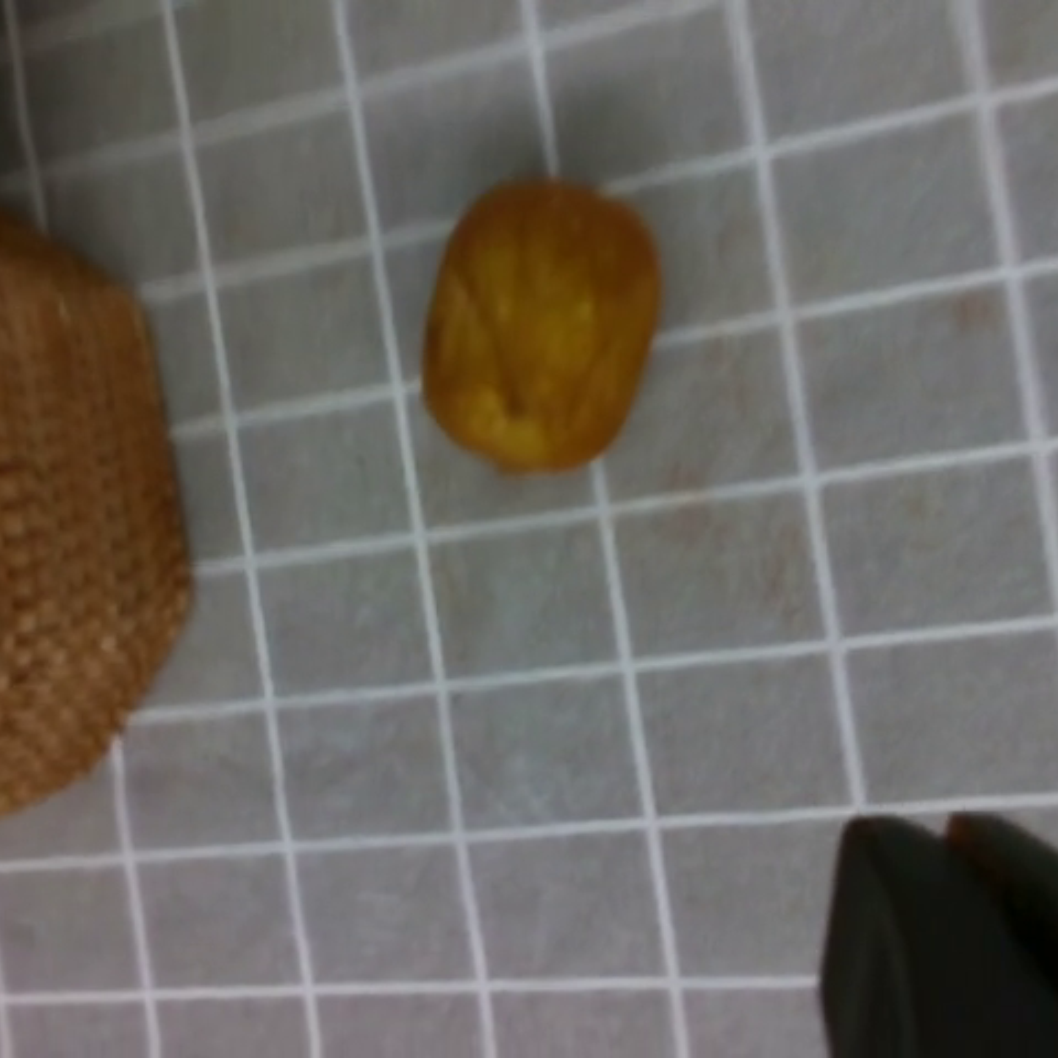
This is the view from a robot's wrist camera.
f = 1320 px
Prompt: How wide is the fruit at (545, 303), so I know how far to open the claw? Round it.
Response: 5 cm

Prompt: Give me the range from the camera to the fruit at (545, 303). Round it.
Response: 29 cm

